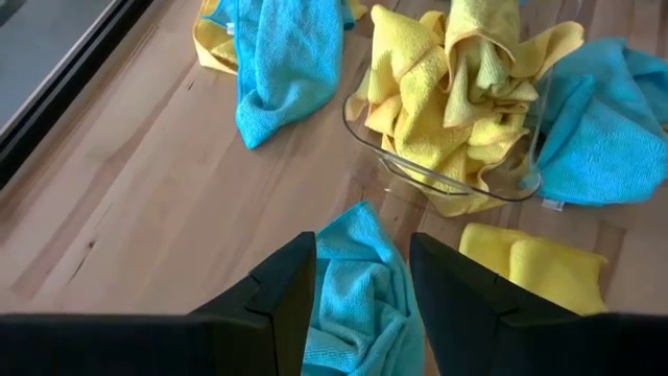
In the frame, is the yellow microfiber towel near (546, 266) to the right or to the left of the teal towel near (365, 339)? right
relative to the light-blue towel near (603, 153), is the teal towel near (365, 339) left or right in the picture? left
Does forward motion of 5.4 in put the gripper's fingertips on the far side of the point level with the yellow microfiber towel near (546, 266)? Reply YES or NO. NO
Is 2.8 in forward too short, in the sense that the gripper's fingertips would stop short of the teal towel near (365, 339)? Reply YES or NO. YES
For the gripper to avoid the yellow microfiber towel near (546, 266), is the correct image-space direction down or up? up
